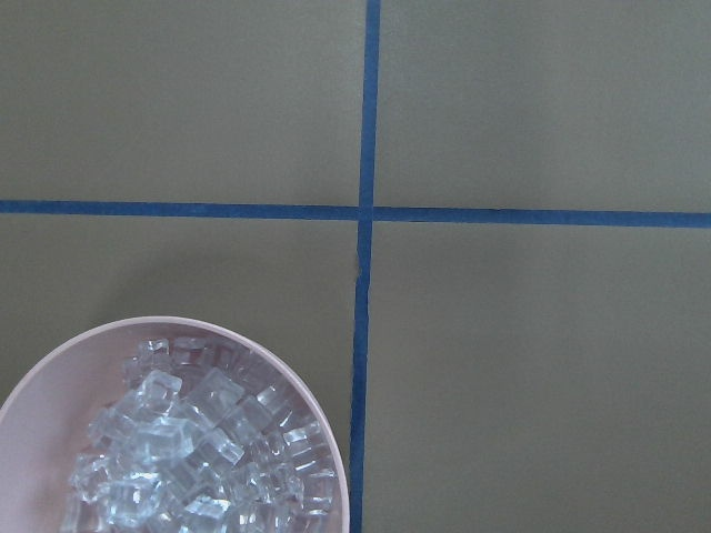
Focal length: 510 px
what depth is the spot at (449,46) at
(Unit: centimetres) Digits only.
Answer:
36.2
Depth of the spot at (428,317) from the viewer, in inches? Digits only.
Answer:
14.0
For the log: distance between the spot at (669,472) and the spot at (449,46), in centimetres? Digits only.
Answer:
32.5
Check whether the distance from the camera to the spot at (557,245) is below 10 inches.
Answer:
No.
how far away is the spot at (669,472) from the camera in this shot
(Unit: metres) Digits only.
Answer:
0.338
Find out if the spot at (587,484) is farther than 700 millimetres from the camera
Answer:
No.
